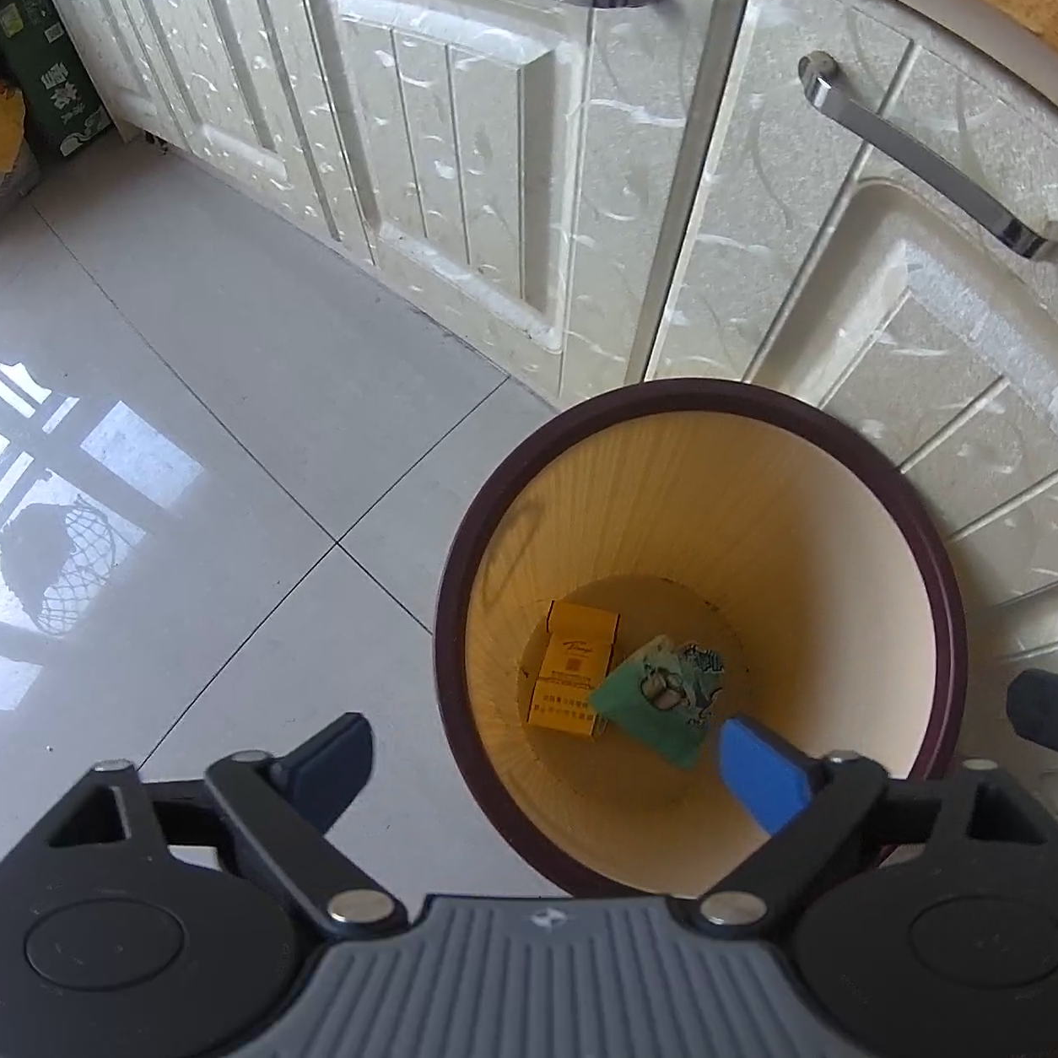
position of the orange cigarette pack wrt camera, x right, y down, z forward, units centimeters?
(1.6, 7.0, 47.6)

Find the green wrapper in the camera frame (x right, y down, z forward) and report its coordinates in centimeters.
(8.4, 8.6, 44.8)

